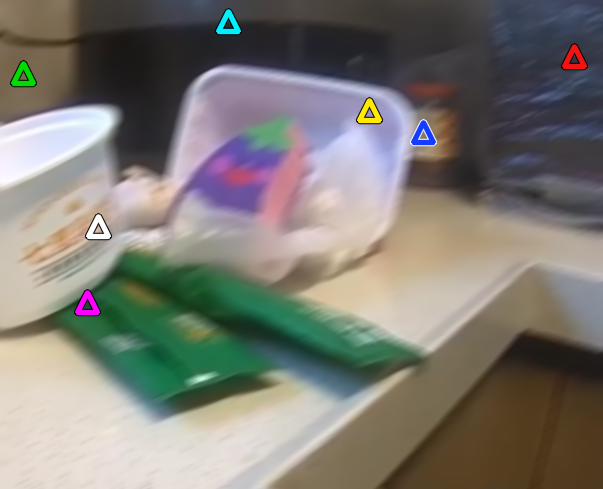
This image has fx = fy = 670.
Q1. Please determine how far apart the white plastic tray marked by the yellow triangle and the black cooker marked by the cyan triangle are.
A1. 16.6 centimeters

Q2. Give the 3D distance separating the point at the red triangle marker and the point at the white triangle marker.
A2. 44.5 centimeters

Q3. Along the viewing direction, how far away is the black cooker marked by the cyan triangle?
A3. 55.6 centimeters

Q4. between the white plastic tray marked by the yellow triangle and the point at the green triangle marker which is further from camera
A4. The point at the green triangle marker

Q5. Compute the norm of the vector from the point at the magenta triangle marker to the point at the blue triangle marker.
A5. 47.8 centimeters

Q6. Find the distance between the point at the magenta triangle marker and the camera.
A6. 32.1 centimeters

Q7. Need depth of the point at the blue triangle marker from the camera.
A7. 70.8 centimeters

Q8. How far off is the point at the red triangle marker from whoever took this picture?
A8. 54.8 centimeters

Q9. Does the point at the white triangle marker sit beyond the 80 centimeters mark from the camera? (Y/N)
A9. N

